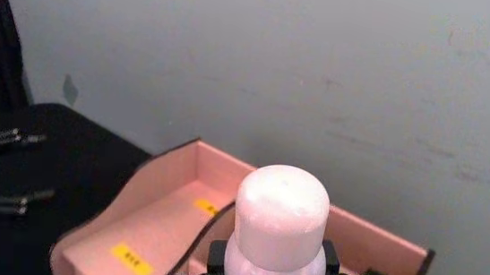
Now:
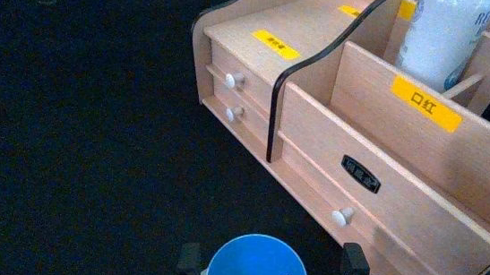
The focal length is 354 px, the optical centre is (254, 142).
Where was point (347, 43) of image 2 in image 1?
[191, 262]
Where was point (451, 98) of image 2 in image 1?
out of view
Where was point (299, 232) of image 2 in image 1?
out of view
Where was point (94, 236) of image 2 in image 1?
out of view
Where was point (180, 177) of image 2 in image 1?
out of view
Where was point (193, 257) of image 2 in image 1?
out of view
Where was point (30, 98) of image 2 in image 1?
out of view
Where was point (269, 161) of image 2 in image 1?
out of view
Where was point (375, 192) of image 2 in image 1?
out of view
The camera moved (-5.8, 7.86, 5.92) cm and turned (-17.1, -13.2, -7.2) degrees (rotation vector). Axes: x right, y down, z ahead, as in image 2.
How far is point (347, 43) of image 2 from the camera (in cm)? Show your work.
Match in image 1: (191, 262)
Lens distortion: small
Without the rotation = (191, 262) rotated by (17.1, 13.2, 7.2) degrees = (268, 148)
Disparity in y = 148 − 43 = 105 px
Pixels from centre = 148 − 142 = 6 px
Depth = (focal length × move down − pixels from centre × move ahead) / disparity = (354 × 7.86 − 6 × 5.92) / 105 = (2782.44 − 35.52) / 105 = 2746.92 / 105 = 26.2 cm
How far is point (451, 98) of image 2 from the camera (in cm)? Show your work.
Match in image 1: out of view, so can't triangulate
Estimated depth ≈ 23.1 cm
